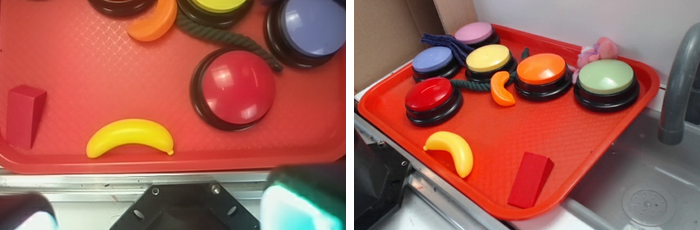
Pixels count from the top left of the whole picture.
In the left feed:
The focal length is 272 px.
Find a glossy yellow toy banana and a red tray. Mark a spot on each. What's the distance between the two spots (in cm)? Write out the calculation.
Glossy yellow toy banana: pixel (128, 137), depth ≈ 26.9 cm
Red tray: pixel (77, 59), depth ≈ 28.6 cm
Offset across the image ≈ 10.0 cm
Depth offset = 28.6 − 26.9 = 1.7 cm
Total distance = √(offset across the image² + depth offset²) = √(10.0² + 1.7²) = 10.1 cm
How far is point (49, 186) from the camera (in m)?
0.276
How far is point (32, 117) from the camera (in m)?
0.268
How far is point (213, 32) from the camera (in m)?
0.282
